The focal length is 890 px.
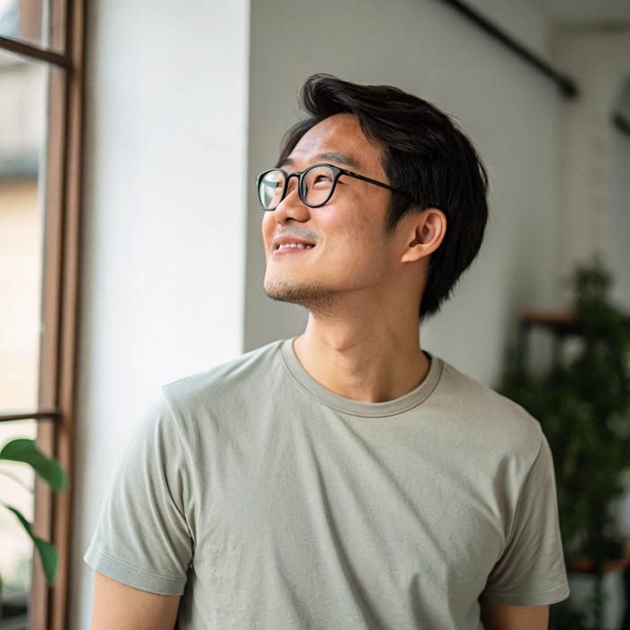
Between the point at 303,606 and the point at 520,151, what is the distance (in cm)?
311

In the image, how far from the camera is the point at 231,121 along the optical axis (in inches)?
88.7

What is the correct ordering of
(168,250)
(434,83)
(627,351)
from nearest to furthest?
(168,250) → (434,83) → (627,351)

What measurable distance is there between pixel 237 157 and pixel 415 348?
845 millimetres

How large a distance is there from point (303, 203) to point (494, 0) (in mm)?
2650

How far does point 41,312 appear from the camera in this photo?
2477 millimetres

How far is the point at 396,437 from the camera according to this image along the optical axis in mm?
1521

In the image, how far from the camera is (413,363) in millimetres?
1630

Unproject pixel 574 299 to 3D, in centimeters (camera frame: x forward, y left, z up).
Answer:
(441, -129, 8)

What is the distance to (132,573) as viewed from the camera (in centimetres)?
137

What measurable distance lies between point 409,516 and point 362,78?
1663mm

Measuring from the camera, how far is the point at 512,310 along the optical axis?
4.10 metres

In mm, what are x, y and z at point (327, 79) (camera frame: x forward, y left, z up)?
(1585, -22, 421)

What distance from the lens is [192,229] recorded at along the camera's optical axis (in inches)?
91.7

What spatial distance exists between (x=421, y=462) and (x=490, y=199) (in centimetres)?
235

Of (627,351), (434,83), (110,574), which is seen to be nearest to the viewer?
(110,574)

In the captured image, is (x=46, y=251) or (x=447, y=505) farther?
(x=46, y=251)

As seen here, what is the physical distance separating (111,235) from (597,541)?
2447mm

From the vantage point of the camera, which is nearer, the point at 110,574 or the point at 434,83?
the point at 110,574

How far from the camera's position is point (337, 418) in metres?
1.50

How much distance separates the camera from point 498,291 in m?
3.90

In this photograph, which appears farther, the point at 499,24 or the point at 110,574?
the point at 499,24

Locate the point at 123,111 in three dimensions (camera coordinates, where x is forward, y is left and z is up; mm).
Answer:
(2447, 529, 563)
